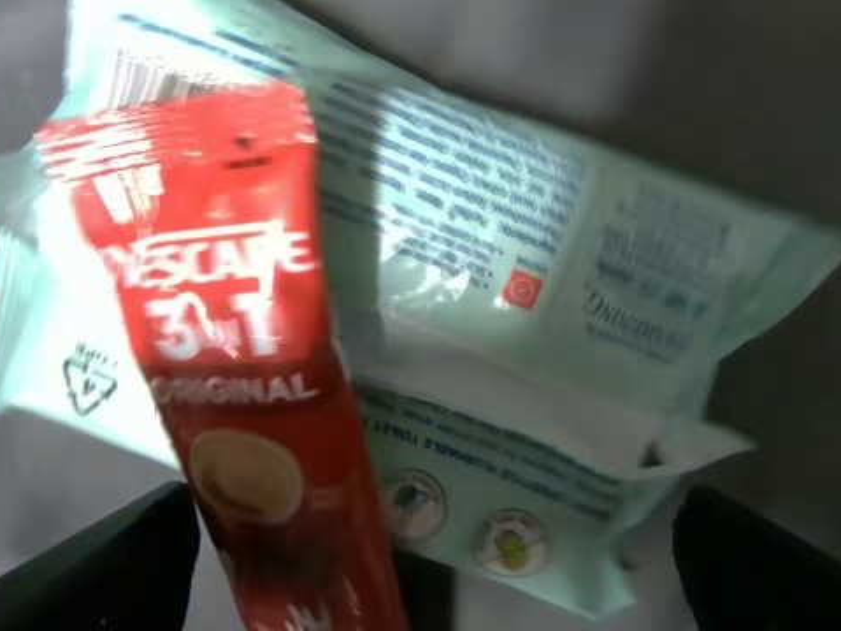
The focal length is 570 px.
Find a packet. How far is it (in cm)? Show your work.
Location: (553, 276)
Edges: (359, 378), (471, 104)
Size in pixels = sqrt((471 - 359)^2 + (378 - 104)^2) = 296 px
Physical size ≈ 4.7 cm
Distance = focal length * physical size / size in pixels = 570 * 4.7 / 296 = 9.1 cm
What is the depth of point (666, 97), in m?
0.104
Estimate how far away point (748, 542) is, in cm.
7.4
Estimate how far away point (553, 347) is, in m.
0.094
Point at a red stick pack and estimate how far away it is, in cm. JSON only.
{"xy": [183, 174], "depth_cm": 7.5}
